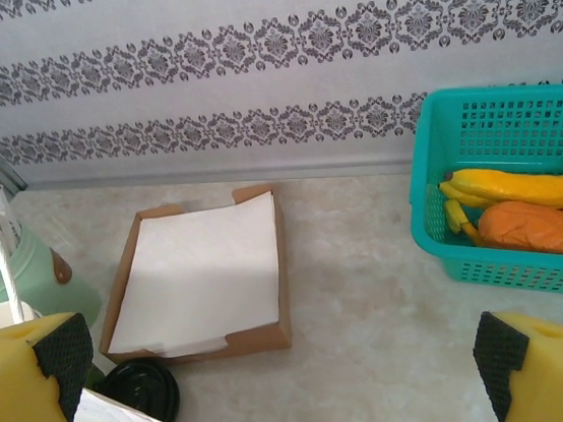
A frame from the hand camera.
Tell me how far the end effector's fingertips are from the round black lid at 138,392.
40.8 cm
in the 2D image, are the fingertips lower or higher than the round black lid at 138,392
higher
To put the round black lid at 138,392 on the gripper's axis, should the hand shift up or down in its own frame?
down
